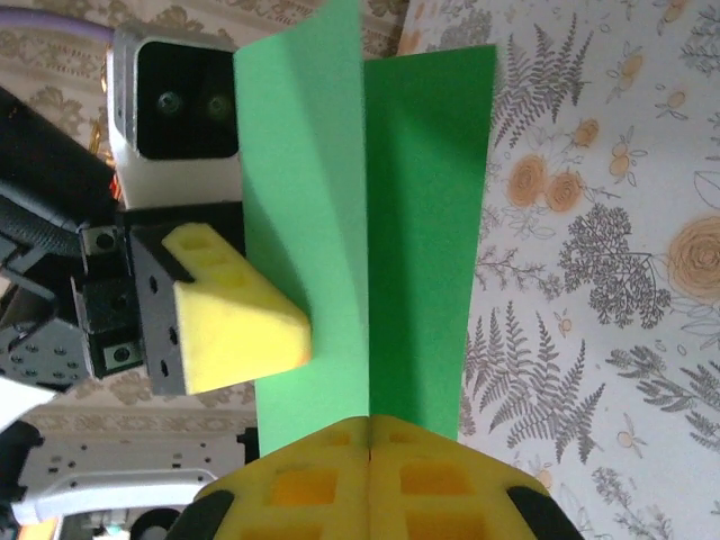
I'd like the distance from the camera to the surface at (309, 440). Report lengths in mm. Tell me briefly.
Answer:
That's 78 millimeters.
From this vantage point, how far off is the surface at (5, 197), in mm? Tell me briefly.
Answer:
I'd estimate 190 millimeters.
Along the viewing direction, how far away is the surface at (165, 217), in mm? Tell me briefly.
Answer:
161 millimeters from the camera.
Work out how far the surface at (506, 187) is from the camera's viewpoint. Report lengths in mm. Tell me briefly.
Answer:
About 356 millimeters from the camera.
